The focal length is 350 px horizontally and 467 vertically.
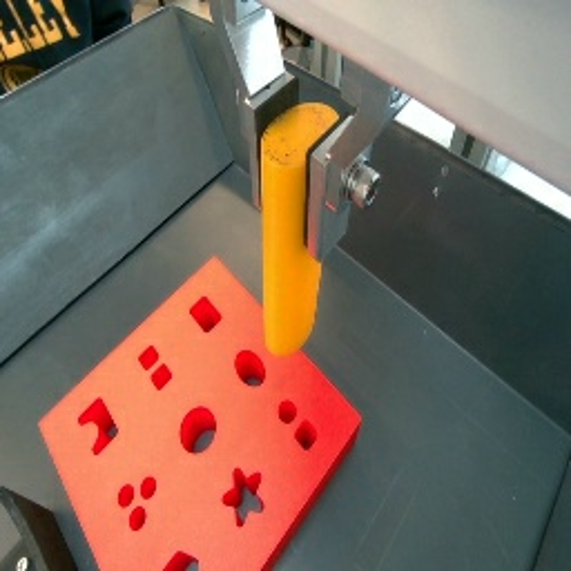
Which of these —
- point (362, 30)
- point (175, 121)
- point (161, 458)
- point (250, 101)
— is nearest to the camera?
point (362, 30)

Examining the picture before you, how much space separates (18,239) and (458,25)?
1.729 ft

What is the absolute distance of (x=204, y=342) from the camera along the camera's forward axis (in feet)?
1.241

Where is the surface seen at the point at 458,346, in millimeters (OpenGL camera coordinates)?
(216, -56, -416)

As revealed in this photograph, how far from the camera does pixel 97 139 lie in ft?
1.605

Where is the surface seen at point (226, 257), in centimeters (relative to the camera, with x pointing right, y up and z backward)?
(-7.5, 3.0, -49.7)

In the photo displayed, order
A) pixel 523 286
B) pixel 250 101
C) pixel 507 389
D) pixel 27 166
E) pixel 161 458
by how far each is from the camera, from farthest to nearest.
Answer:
pixel 27 166 > pixel 507 389 > pixel 523 286 > pixel 161 458 > pixel 250 101

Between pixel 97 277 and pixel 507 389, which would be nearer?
pixel 507 389

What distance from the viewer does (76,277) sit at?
471mm

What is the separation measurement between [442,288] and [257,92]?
1.149 feet

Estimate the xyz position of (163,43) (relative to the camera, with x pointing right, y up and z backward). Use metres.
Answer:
(-0.180, 0.284, -0.540)

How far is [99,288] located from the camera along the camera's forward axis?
0.481 metres

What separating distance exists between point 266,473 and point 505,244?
0.944 ft

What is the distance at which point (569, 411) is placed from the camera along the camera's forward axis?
1.165 feet

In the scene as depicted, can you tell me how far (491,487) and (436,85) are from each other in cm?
37.7

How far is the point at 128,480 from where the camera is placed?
12.38 inches

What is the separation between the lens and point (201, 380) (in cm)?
35.7

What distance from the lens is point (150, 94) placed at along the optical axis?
52.7cm

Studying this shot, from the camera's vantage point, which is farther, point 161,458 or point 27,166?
point 27,166

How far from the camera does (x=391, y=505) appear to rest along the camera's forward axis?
0.341m

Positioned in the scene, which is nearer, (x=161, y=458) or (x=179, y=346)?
(x=161, y=458)

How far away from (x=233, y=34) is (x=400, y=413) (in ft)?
1.144

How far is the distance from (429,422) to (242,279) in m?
0.264
